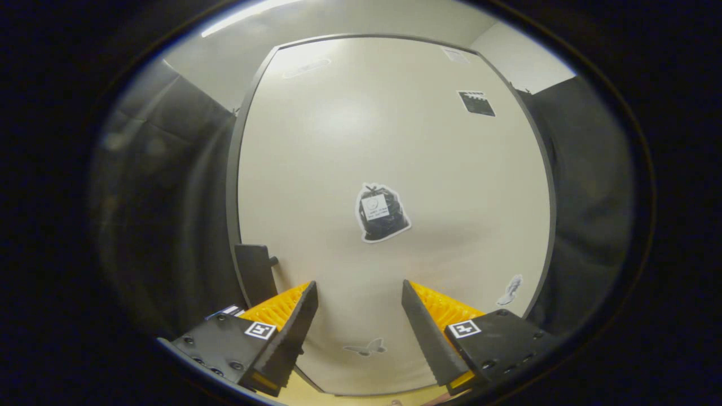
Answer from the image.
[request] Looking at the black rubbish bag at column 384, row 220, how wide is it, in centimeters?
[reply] It measures about 3.4 centimeters.
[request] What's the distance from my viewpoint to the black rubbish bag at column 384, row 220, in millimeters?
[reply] That's 148 millimeters.
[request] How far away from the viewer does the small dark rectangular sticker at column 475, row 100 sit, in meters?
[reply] Close to 0.145 meters.
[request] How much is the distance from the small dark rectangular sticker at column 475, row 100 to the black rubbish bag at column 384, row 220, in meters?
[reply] Roughly 0.187 meters.
